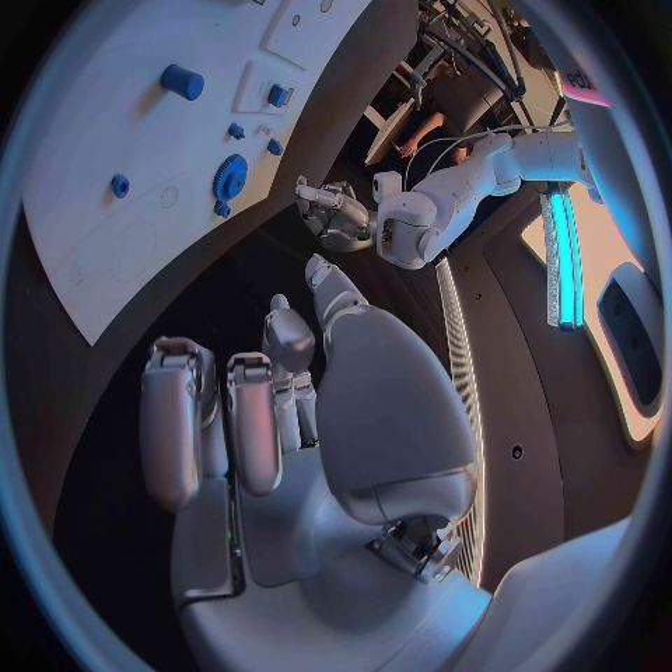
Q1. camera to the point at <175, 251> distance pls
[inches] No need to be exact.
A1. Around 8 inches.

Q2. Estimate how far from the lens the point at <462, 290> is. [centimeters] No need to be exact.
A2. Estimated at 185 centimeters.

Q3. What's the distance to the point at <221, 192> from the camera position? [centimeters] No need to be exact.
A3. Somewhere near 21 centimeters.

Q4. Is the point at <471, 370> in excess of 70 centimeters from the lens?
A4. yes

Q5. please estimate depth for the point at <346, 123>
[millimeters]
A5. It's roughly 440 millimeters from the lens.

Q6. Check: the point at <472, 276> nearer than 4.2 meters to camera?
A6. yes

